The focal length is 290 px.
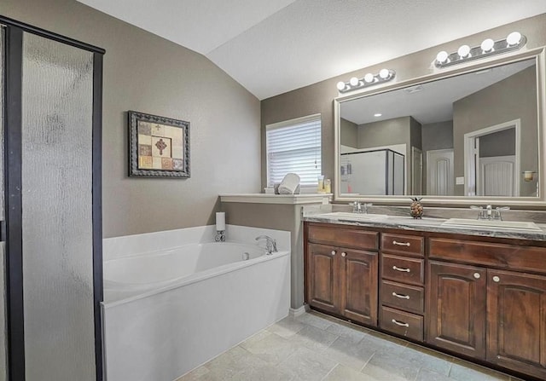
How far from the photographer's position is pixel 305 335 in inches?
92.0

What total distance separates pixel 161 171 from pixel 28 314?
65.9 inches

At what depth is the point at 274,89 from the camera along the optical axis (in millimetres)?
3602

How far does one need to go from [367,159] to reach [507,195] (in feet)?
3.81

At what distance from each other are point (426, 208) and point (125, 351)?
2.50m

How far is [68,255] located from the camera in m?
1.45

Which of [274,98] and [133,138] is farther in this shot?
[274,98]

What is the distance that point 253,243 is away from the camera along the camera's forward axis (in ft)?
10.0

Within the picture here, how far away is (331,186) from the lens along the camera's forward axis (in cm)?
321

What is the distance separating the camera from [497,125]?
2.23 m

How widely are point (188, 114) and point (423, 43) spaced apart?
232 centimetres

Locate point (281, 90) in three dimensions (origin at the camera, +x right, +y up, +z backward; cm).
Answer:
(11, 124, -360)

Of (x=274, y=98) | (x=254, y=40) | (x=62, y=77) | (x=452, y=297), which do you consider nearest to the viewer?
(x=62, y=77)

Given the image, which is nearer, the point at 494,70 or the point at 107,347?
the point at 107,347

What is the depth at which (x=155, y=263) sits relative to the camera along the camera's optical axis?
276cm

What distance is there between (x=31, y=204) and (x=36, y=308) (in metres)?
0.49

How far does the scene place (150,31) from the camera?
2.73 meters

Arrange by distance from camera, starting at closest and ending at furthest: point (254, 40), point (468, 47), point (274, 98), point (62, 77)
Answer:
point (62, 77) < point (468, 47) < point (254, 40) < point (274, 98)

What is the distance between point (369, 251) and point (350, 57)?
187 centimetres

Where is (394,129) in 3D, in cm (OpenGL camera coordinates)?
(116, 58, -276)

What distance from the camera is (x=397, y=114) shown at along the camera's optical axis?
275 centimetres

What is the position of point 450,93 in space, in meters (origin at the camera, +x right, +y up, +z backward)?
(1.51, 0.82, -2.45)

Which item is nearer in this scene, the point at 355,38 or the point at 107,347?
the point at 107,347
